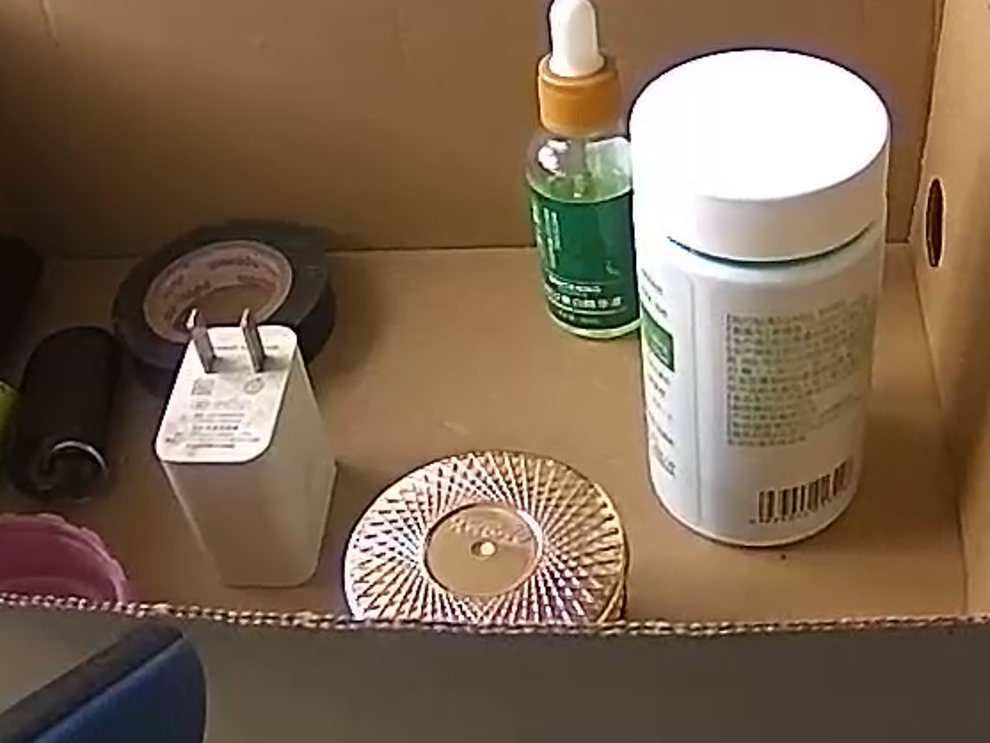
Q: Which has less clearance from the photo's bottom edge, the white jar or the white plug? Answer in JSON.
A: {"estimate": "the white plug"}
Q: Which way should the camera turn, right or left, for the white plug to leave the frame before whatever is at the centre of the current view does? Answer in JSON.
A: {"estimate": "right"}
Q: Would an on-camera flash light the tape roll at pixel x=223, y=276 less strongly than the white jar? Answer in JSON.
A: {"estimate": "yes"}
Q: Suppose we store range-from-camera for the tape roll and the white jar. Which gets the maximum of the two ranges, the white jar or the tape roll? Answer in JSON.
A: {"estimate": "the tape roll"}
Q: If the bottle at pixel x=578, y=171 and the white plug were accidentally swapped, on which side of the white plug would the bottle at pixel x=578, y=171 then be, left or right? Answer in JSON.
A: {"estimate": "left"}
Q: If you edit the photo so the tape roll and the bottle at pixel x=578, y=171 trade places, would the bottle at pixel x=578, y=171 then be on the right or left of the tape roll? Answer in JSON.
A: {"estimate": "left"}
